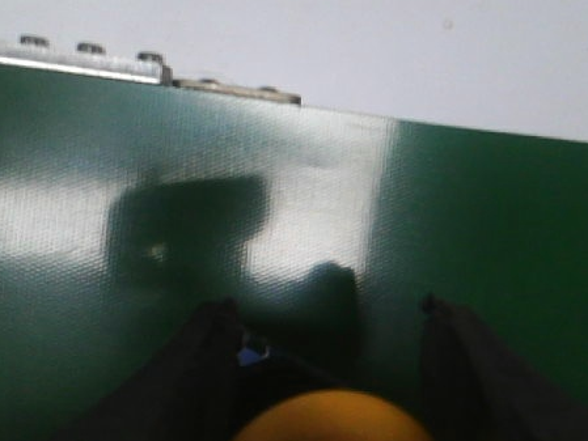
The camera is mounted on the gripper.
Need the closer of the spot at (506, 363) and the spot at (542, 68) to the camera. Tell me briefly. The spot at (506, 363) is closer.
Which is nearest the camera out of the spot at (13, 306) and the spot at (373, 76)? Tell me briefly. Pretty sure it's the spot at (13, 306).
From this vantage point, how far off is the spot at (536, 160)? A rough figure will do. Tell me briefly. Roughly 17 cm from the viewpoint.
Report the depth value at the spot at (39, 381). A rough figure will do. Tell me briefly. 16 cm, roughly.
